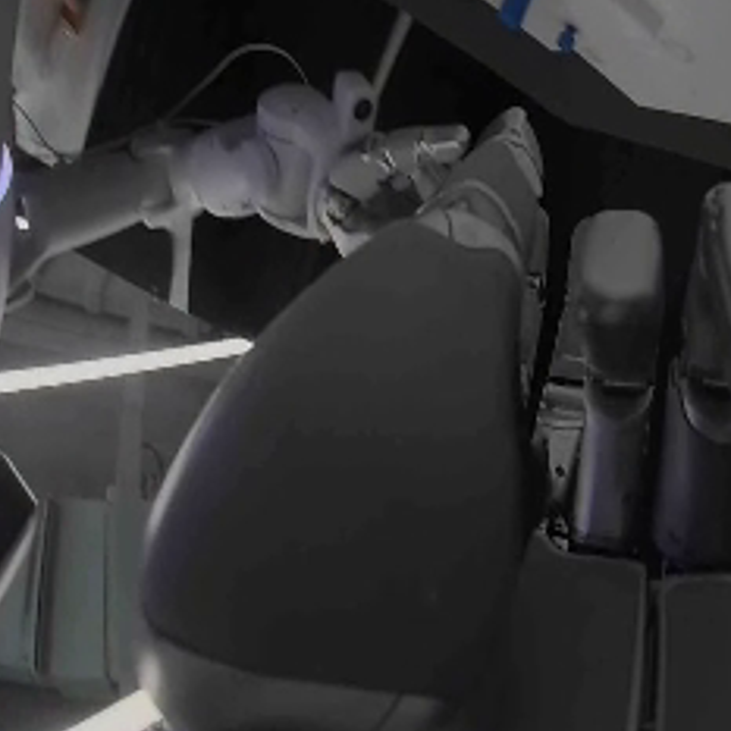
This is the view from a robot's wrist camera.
**Question:** Is the spot at pixel 563,17 in excess of 10cm from the lens? Reply YES or NO.
**Answer:** YES

**Question:** Distance of the spot at pixel 139,7 from the lens? Report lengths in centimetres. Roughly is fine.
**Answer:** 112cm

**Question:** Does the spot at pixel 54,233 or the spot at pixel 400,73 sit farther from the camera?
**Answer:** the spot at pixel 400,73

**Question:** Please report the distance between the lens and the spot at pixel 139,80. Report lengths in centimetres. Roughly is fine.
**Answer:** 118cm

